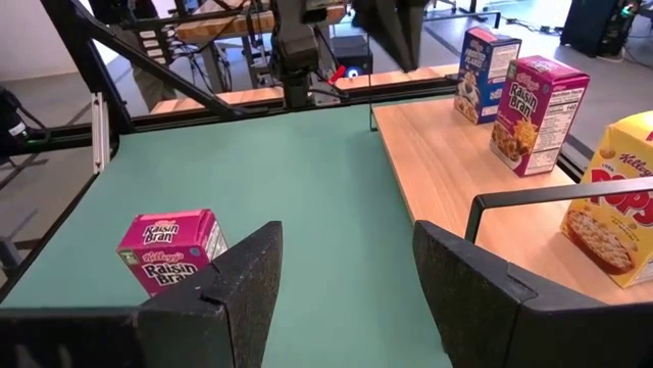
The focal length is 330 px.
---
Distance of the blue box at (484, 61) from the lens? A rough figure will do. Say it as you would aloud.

Four hundred forty-nine millimetres.

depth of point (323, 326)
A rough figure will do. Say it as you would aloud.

Three hundred twenty-four millimetres.

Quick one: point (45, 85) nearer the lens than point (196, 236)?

No.

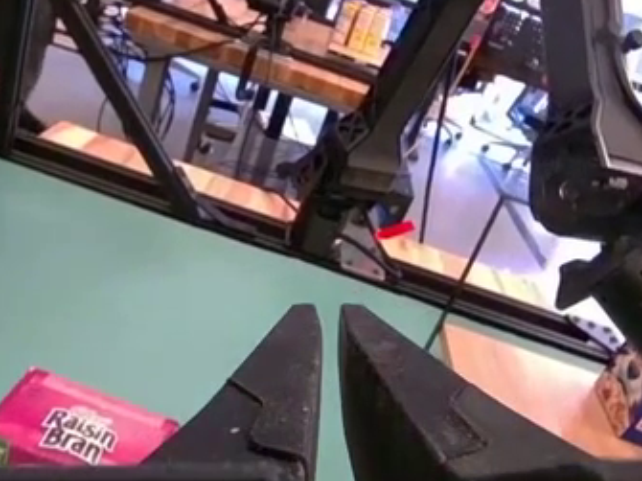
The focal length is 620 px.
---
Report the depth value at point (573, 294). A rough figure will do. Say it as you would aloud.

Three hundred seventy-two millimetres.

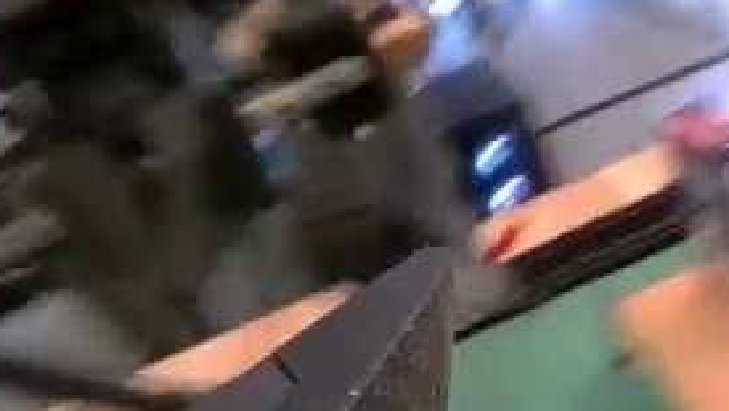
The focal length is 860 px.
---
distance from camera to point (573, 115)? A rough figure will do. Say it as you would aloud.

Two thousand eight hundred eighty-two millimetres.

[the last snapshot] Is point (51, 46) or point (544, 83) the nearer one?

Point (51, 46).

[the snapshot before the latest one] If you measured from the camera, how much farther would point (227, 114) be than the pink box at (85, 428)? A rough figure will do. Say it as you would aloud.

Two thousand four hundred thirty-seven millimetres.

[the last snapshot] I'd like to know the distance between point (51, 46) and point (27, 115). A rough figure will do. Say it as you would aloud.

Twenty-nine millimetres.

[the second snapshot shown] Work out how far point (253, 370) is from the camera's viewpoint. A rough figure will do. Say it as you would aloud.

Seventy-nine millimetres.

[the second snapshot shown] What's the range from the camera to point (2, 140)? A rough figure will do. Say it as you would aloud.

Six hundred thirty-six millimetres.

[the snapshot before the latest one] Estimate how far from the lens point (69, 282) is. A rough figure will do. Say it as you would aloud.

Five hundred nineteen millimetres.

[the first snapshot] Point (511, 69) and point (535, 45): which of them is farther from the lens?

Point (535, 45).

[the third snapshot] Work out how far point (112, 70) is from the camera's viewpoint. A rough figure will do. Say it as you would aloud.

Three hundred thirty-eight millimetres.

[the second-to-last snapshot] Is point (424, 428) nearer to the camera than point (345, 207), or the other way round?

Point (424, 428).

